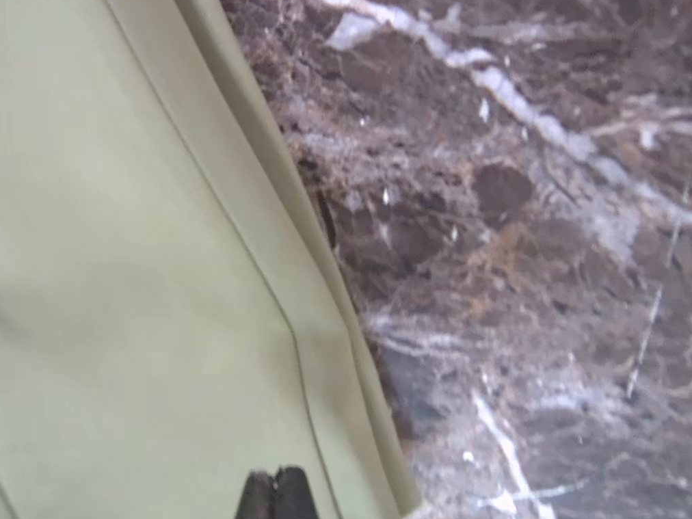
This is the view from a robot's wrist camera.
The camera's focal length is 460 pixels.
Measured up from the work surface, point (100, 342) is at 2 centimetres.
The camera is 13 centimetres above the work surface.
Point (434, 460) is 0 centimetres above the work surface.
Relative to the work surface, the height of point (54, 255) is 2 centimetres.
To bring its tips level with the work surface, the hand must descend 5 centimetres.
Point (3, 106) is 2 centimetres above the work surface.
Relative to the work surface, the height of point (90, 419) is 2 centimetres.
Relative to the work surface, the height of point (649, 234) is 0 centimetres.
